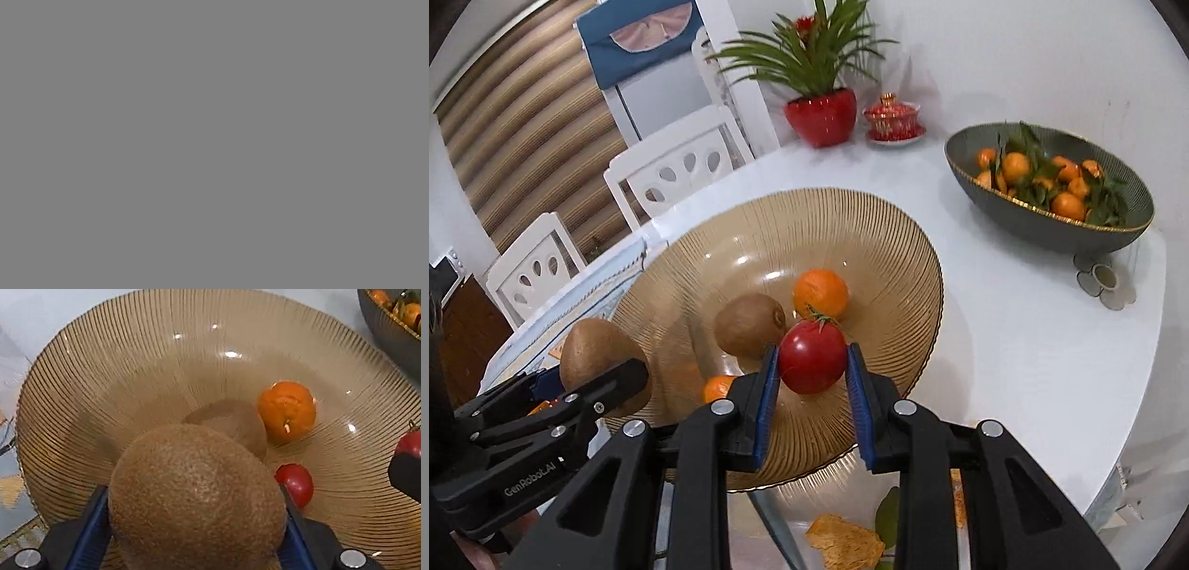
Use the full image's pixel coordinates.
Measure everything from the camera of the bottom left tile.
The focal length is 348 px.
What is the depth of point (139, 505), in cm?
9.0
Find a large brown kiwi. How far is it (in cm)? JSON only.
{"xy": [195, 512], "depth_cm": 8.4}
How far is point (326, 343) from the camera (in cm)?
28.4
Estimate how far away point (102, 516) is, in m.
0.100
